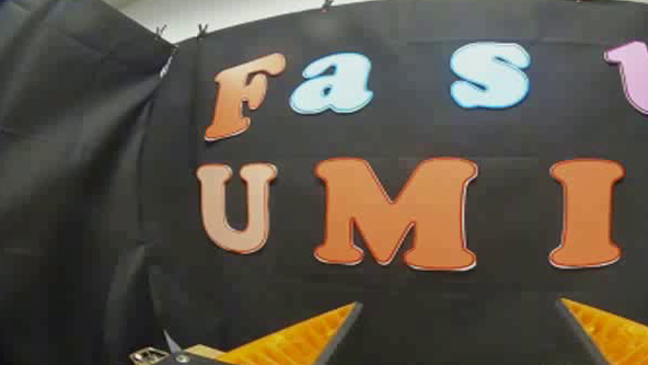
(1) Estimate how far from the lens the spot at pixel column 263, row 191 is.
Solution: About 32.6 inches
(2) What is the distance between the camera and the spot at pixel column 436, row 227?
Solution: About 25.9 inches
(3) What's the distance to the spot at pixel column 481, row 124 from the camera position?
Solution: About 25.9 inches
